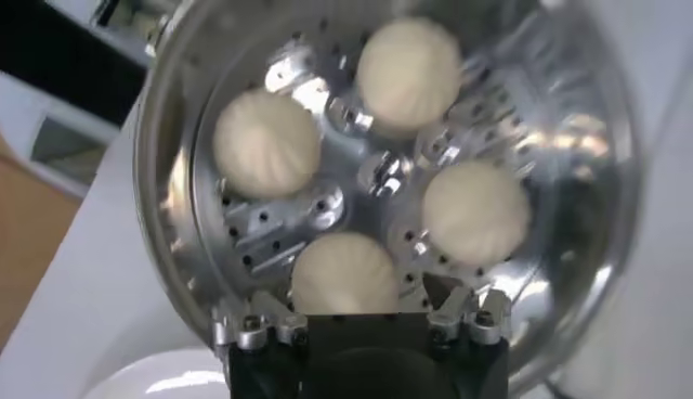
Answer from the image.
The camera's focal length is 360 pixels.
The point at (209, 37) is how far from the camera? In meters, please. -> Approximately 0.225 m
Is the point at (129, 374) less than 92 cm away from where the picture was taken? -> Yep
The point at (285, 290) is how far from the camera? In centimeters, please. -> Approximately 26.5 cm
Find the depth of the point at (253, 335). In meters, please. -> Approximately 0.140 m
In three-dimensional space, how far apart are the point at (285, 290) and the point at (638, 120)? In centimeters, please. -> Approximately 25.3 cm
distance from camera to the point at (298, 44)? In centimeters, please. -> Approximately 27.5 cm
